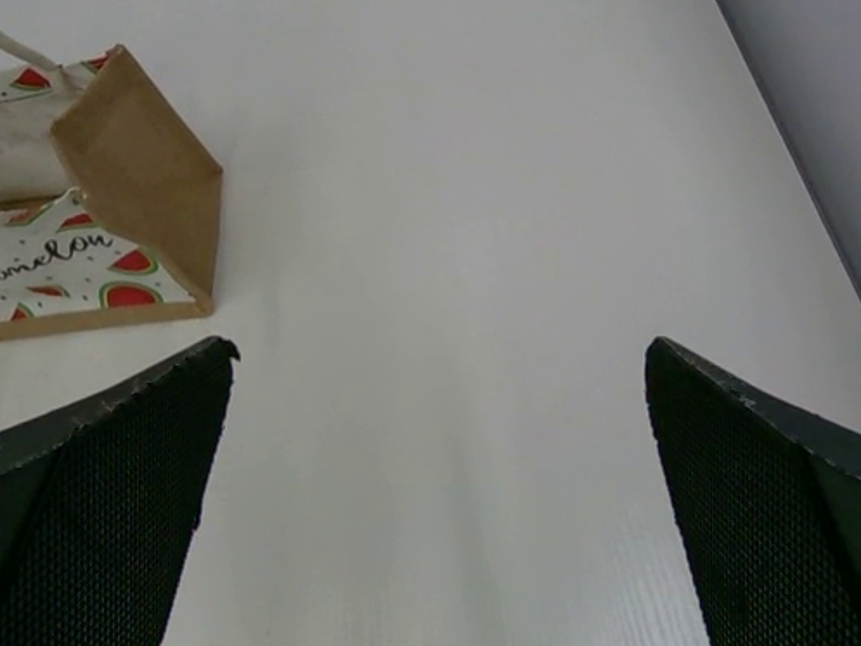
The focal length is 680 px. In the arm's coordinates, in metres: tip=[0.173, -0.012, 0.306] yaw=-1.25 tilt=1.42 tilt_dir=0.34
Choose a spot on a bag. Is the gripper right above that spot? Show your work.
Bag: pixel (52, 205)
Going straight down, the gripper lands at: (493, 549)
Gap right in the picture ≈ -0.229 m
Gap up in the picture ≈ 0.156 m
Picture right, in the arm's axes = (cos(yaw), sin(yaw)) = (cos(-1.25), sin(-1.25)) = (0.315, -0.949)
Picture up, in the arm's axes = (-sin(yaw), cos(yaw)) = (0.949, 0.315)
Move = gap right × picture right + gap up × picture up = -0.229 × (0.315, -0.949) + 0.156 × (0.949, 0.315) = (0.076, 0.266) m
Target = tip + move = (0.173, -0.012) + (0.076, 0.266) = (0.249, 0.254) m
Length of the move = √(0.076² + 0.266²) = 0.277 m
Lined up (within 0.02 m)? 0.277 ≥ 0.02, so no
